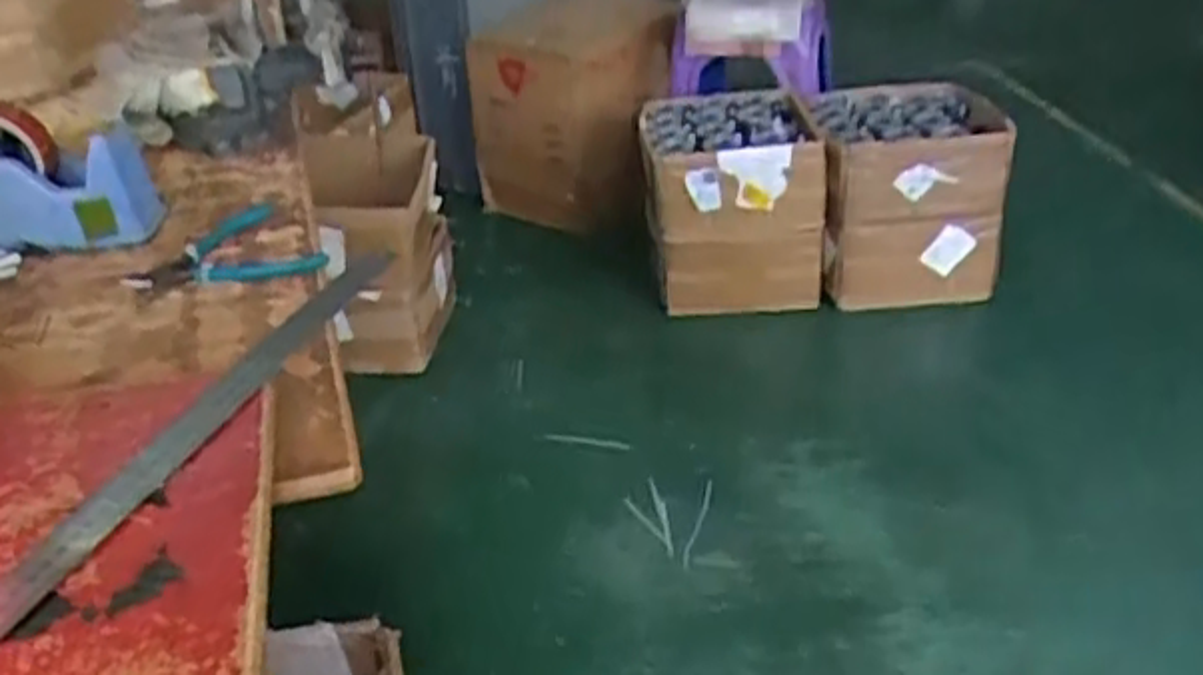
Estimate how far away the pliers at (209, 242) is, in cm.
93.2
